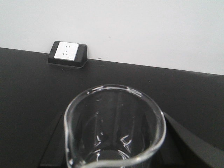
Prompt: Is distance camera to the white wall at (140, 31) smaller than 100 cm?
Response: Yes.

Prompt: the depth at pixel (36, 149)?
Response: 8.0 cm.

Prompt: Need to know if pixel (117, 59) is further from the camera than pixel (43, 72).
Response: Yes.

Prompt: Could you estimate how far pixel (47, 158) is from the camera?
Response: 7.4 cm.

Prompt: Let me know the depth of pixel (44, 12).
Response: 71.4 cm.

Prompt: Give me the range from the camera to pixel (218, 115).
Response: 53.7 cm.

Prompt: What's the distance from my viewpoint to pixel (138, 98)?
Response: 11.6 cm.

